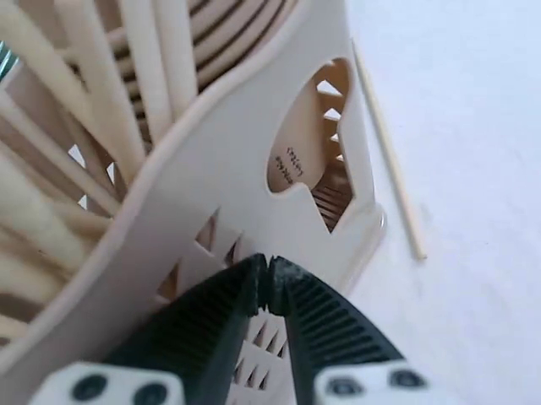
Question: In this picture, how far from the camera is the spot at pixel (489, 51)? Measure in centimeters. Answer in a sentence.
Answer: The distance from the camera to the spot at pixel (489, 51) is 26.2 centimeters.

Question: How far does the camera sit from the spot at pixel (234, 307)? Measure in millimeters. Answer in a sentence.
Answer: The estimated depth of the spot at pixel (234, 307) from the camera is 104 millimeters.

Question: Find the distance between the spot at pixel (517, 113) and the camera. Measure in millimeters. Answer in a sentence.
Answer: Along the camera's viewing axis, the spot at pixel (517, 113) is 232 millimeters out.

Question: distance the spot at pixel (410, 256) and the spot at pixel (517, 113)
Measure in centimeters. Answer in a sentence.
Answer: The actual distance between the spot at pixel (410, 256) and the spot at pixel (517, 113) is close to 11.3 centimeters.

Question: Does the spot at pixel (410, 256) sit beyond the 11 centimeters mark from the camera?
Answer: Yes.

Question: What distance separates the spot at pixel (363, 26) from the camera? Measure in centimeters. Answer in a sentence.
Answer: Seen from the camera, the spot at pixel (363, 26) lies at a depth of 31.6 centimeters.

